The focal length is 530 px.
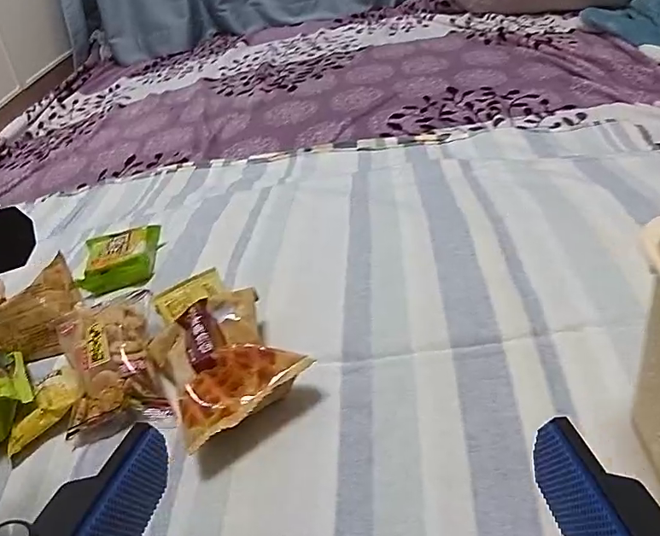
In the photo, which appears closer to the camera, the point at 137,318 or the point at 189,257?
the point at 137,318

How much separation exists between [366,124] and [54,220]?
49.9 centimetres

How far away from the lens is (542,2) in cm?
111.1

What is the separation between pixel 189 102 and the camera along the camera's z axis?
1034 mm

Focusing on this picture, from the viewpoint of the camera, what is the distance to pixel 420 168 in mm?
529

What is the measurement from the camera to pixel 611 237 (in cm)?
35.0

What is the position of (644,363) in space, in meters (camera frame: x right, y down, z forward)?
(0.142, 0.042, 0.204)

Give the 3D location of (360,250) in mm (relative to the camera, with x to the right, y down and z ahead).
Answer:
(23, -13, 402)

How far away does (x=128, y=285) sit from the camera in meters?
0.429

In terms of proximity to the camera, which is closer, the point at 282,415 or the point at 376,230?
the point at 282,415

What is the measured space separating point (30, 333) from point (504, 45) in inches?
39.97

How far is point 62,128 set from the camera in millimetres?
1125

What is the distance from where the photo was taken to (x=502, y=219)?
401 millimetres

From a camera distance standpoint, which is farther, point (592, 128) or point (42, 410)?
point (592, 128)

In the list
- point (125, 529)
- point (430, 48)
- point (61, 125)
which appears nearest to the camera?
point (125, 529)

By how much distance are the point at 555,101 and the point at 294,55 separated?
2.077ft

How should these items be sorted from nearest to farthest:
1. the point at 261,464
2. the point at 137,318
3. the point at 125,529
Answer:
the point at 125,529
the point at 261,464
the point at 137,318

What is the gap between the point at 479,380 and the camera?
27.2 centimetres

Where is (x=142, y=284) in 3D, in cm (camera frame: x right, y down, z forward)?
(-16.0, 1.3, 42.8)

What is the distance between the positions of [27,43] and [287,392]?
4.719ft

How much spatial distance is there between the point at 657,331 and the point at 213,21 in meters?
1.574

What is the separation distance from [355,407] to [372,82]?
2.580ft

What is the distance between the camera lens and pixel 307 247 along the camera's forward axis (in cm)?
42.1
